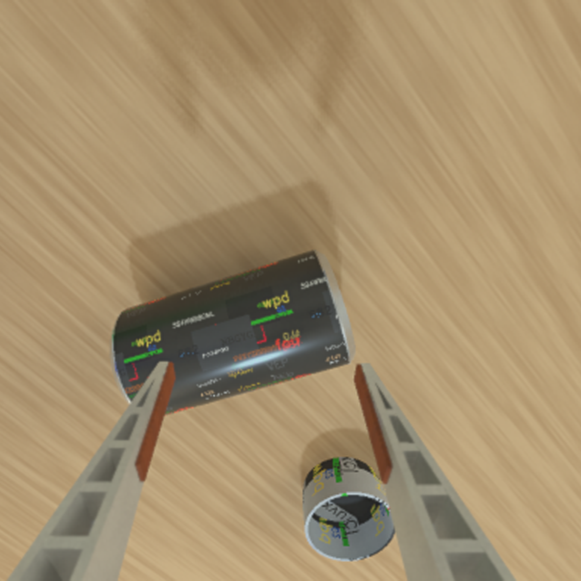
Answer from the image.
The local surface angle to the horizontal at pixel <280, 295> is 43°.
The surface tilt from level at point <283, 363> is 18°.
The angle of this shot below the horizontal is 72°.
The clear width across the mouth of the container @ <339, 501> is 60 millimeters.
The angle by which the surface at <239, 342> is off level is 14°.
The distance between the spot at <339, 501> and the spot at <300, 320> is 191 millimeters.
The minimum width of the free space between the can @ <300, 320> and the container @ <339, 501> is 98 millimeters.
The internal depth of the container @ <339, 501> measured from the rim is 29 millimeters.
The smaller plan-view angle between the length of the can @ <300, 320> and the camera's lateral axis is 17°.
